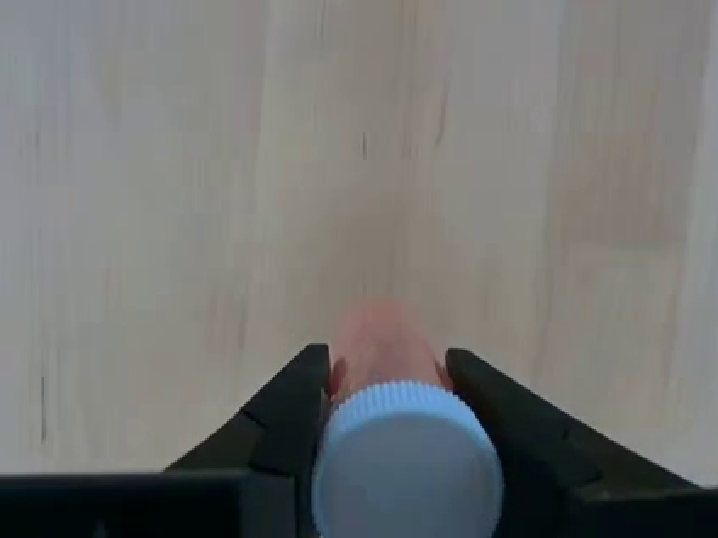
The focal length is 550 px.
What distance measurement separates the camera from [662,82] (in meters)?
0.18

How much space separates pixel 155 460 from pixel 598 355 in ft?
0.50

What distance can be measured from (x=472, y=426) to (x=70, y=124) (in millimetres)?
163

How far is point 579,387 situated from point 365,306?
0.08 metres

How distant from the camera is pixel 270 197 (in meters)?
0.18

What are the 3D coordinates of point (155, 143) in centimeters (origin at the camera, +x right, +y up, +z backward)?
(-6.6, 4.0, -17.6)

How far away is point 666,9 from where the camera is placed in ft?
0.58

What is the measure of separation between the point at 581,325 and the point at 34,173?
0.18 m

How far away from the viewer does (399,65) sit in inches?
6.94

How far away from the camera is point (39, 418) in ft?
0.59

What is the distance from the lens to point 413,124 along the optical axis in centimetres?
17.7

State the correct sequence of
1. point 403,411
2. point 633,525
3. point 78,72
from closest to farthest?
point 633,525 → point 403,411 → point 78,72

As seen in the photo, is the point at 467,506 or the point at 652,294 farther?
the point at 652,294

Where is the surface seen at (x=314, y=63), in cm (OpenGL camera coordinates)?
(-1.4, 6.5, -17.6)

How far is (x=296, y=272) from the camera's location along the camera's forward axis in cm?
17.9

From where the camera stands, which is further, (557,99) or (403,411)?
(557,99)

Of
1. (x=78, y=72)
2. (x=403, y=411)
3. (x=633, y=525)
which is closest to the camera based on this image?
(x=633, y=525)

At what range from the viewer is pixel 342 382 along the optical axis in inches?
3.36

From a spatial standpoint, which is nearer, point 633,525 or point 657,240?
point 633,525

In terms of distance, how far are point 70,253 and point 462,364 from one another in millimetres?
141

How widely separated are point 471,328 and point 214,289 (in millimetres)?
85

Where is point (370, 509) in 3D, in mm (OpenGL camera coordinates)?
(2, -32, -73)

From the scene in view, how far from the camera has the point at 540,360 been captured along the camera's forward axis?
0.598ft
